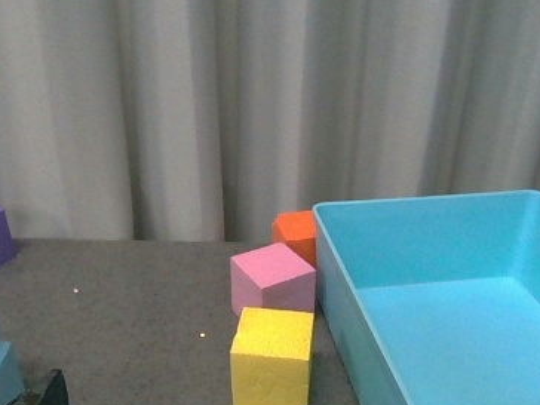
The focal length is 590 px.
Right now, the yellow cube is 34.1 cm from the gripper tips.
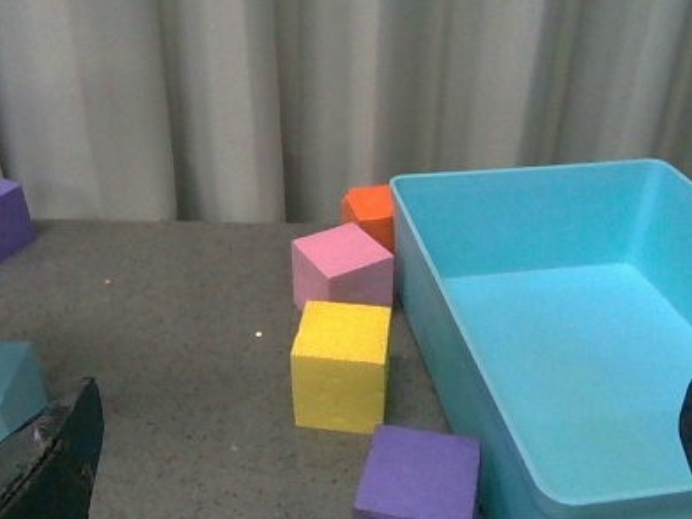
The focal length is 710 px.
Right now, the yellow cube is 34.1 cm from the gripper tips.
